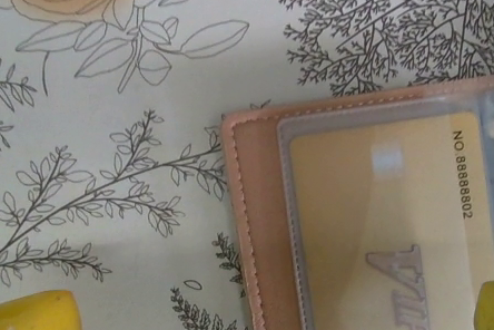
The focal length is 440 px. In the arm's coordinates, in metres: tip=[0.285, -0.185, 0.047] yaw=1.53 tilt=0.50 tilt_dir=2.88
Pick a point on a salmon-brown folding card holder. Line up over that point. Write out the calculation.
Salmon-brown folding card holder: at (382, 203)
Spot straight below the gripper: (263, 272)
Gap right in the picture ≈ 0.033 m
Gap up in the picture ≈ 0.020 m
Picture right, in the arm's axes = (cos(yaw), sin(yaw)) = (cos(1.53), sin(1.53)) = (0.041, 0.999)
Picture up, in the arm's axes = (-sin(yaw), cos(yaw)) = (-0.999, 0.041)
Move = gap right × picture right + gap up × picture up = 0.033 × (0.041, 0.999) + 0.020 × (-0.999, 0.041) = (-0.019, 0.034) m
New position = tip + move = (0.285, -0.185) + (-0.019, 0.034) = (0.266, -0.151) m
Length of the move = √((-0.019)² + 0.034²) = 0.039 m
Lined up before the move (within 0.02 m)? 0.039 ≥ 0.02, so no
